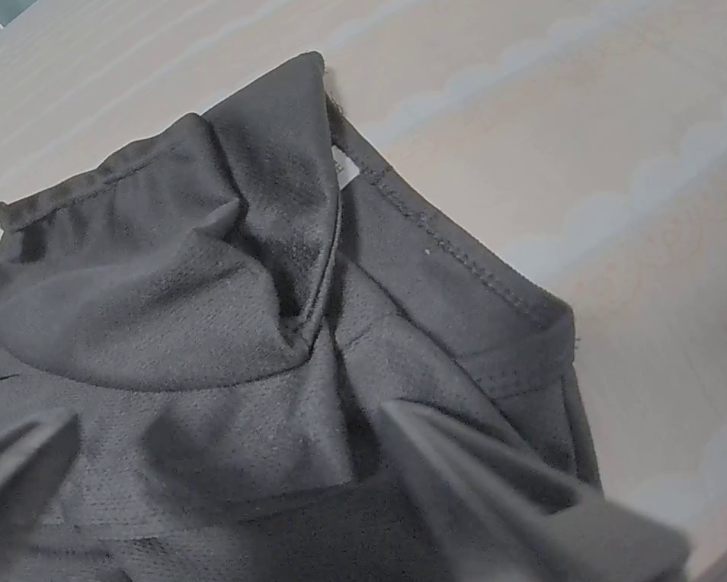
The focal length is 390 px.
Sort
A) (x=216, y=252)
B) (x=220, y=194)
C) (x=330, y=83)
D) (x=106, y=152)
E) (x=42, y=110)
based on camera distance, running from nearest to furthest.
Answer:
(x=216, y=252) < (x=220, y=194) < (x=330, y=83) < (x=106, y=152) < (x=42, y=110)

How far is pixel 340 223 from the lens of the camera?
132 mm

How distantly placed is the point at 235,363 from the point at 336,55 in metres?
0.16

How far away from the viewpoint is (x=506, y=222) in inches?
5.27

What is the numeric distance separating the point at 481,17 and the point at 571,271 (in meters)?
0.14

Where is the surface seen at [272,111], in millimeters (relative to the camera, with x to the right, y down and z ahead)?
(-35, -75, 152)

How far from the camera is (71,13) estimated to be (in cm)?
41.2

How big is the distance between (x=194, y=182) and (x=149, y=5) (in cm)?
31.7

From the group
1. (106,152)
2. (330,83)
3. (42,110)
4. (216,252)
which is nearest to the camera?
(216,252)

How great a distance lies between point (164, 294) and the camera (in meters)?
0.11

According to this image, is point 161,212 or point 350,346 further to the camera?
point 161,212

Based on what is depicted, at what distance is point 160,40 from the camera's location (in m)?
0.25

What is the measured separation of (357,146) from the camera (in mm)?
156

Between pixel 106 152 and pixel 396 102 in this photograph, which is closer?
pixel 396 102

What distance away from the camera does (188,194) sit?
0.494 feet

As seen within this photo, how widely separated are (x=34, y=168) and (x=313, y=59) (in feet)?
0.78

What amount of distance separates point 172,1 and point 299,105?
0.911ft

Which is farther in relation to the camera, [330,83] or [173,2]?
[173,2]

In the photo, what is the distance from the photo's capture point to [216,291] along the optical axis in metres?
0.11

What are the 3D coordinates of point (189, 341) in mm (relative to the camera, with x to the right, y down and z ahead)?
(-50, 16, 110)

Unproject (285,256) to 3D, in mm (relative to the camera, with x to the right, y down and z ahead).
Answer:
(-26, -11, 131)

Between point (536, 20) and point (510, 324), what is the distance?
147mm

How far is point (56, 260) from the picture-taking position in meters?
0.15
